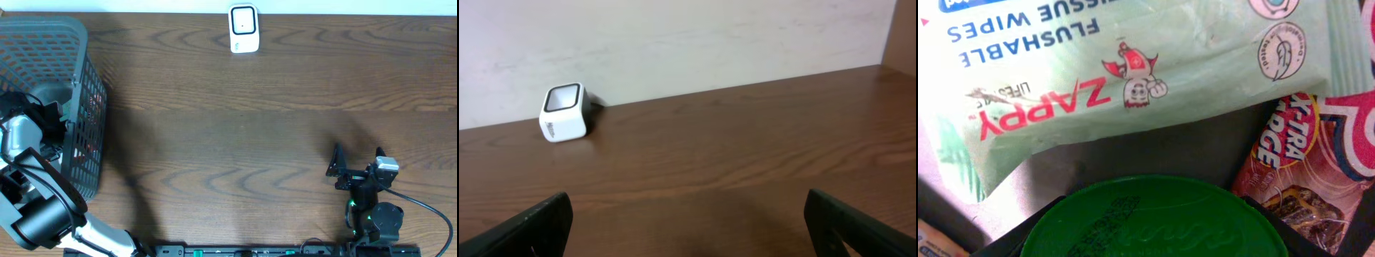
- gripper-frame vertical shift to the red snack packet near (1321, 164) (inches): up 1.1
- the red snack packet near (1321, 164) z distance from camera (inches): 3.1
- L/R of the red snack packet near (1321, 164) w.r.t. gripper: right
